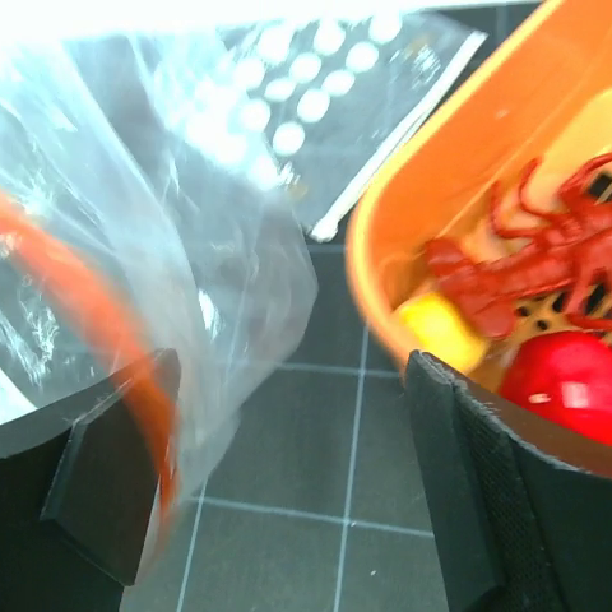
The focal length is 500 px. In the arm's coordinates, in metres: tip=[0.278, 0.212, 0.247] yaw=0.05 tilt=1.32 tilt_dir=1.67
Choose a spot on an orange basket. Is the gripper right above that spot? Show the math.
Orange basket: pixel (596, 77)
Where the gripper would land: (363, 469)
Offset right in the image ≈ 0.206 m
Offset up in the image ≈ 0.285 m
Image right, in the arm's axes = (cos(yaw), sin(yaw)) = (cos(0.05), sin(0.05)) = (0.999, 0.050)
Image up, in the arm's axes = (-sin(yaw), cos(yaw)) = (-0.050, 0.999)
Move = offset right * image right + offset up * image up = 0.206 * (0.999, 0.050) + 0.285 * (-0.050, 0.999) = (0.192, 0.295) m
Target = tip + move = (0.278, 0.212) + (0.192, 0.295) = (0.470, 0.507) m
Length of the move = sqrt(0.192^2 + 0.295^2) = 0.352 m
Lined up (within 0.02 m)? 0.352 >= 0.02, so no
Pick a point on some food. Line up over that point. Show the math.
Food: pixel (565, 376)
Where the gripper would land: (363, 469)
Offset right in the image ≈ 0.120 m
Offset up in the image ≈ 0.033 m
Image right, in the arm's axes = (cos(yaw), sin(yaw)) = (cos(0.05), sin(0.05)) = (0.999, 0.050)
Image up, in the arm's axes = (-sin(yaw), cos(yaw)) = (-0.050, 0.999)
Move = offset right * image right + offset up * image up = 0.120 * (0.999, 0.050) + 0.033 * (-0.050, 0.999) = (0.118, 0.039) m
Target = tip + move = (0.278, 0.212) + (0.118, 0.039) = (0.396, 0.251) m
Length of the move = sqrt(0.118^2 + 0.039^2) = 0.124 m
Lined up to begin with (within 0.02 m)? 0.124 >= 0.02, so no
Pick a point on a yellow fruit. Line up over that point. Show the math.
Yellow fruit: pixel (429, 315)
Where the gripper would land: (363, 469)
Offset right in the image ≈ 0.053 m
Offset up in the image ≈ 0.079 m
Image right, in the arm's axes = (cos(yaw), sin(yaw)) = (cos(0.05), sin(0.05)) = (0.999, 0.050)
Image up, in the arm's axes = (-sin(yaw), cos(yaw)) = (-0.050, 0.999)
Move = offset right * image right + offset up * image up = 0.053 * (0.999, 0.050) + 0.079 * (-0.050, 0.999) = (0.049, 0.082) m
Target = tip + move = (0.278, 0.212) + (0.049, 0.082) = (0.327, 0.294) m
Length of the move = sqrt(0.049^2 + 0.082^2) = 0.096 m
Lined up to begin with (within 0.02 m)? 0.096 >= 0.02, so no
